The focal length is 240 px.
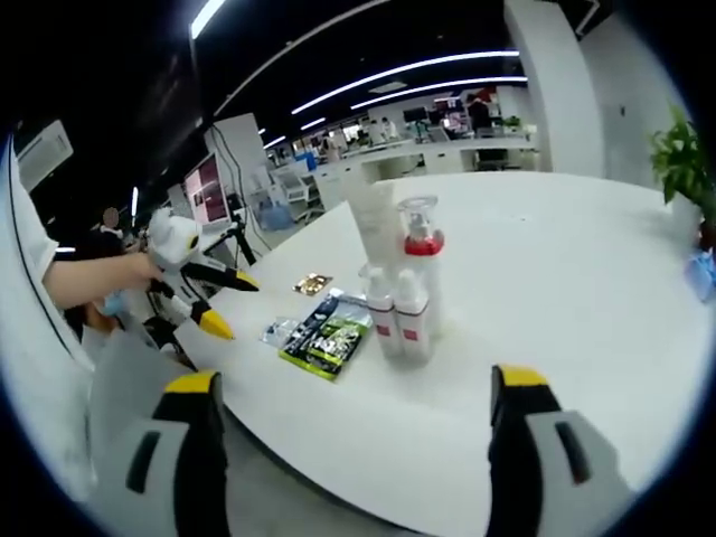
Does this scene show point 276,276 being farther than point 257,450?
Yes

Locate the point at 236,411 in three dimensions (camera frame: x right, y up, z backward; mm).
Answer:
(-158, -191, -239)

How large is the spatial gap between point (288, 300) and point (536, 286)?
439 millimetres

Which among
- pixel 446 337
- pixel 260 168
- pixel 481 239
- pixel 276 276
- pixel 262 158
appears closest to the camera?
pixel 446 337

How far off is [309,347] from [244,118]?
17.083ft

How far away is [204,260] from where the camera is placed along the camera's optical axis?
1.042 ft

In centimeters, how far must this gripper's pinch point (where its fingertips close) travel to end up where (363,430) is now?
12.5

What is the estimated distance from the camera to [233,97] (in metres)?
2.952

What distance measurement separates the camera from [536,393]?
0.059 m

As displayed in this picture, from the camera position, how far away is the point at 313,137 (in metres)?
4.765

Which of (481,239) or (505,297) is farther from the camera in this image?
(481,239)

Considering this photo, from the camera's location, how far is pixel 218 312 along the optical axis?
0.481 meters

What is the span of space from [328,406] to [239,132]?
5.106 m

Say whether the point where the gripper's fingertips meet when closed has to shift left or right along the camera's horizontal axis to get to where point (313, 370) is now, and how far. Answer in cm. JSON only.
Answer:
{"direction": "left", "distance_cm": 6.5}

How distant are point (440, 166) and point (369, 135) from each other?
3.220 metres

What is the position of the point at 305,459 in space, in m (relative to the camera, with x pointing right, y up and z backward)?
(-0.050, -0.192, -0.173)

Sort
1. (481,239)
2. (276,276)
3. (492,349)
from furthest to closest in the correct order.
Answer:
(276,276)
(481,239)
(492,349)

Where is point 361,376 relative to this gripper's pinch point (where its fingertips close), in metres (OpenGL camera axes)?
(-0.004, -0.072, -0.126)

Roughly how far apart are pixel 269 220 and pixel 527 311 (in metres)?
3.813

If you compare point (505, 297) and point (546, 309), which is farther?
point (505, 297)

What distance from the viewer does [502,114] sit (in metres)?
3.480

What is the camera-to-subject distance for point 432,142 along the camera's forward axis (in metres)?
3.174

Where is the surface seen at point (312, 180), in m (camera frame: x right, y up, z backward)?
(-0.673, 1.350, -3.442)

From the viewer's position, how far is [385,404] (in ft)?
0.700

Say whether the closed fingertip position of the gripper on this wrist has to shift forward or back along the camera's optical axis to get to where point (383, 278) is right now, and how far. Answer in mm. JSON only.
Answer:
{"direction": "forward", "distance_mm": 87}

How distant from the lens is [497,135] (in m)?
2.681

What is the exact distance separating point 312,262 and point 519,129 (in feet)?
17.003
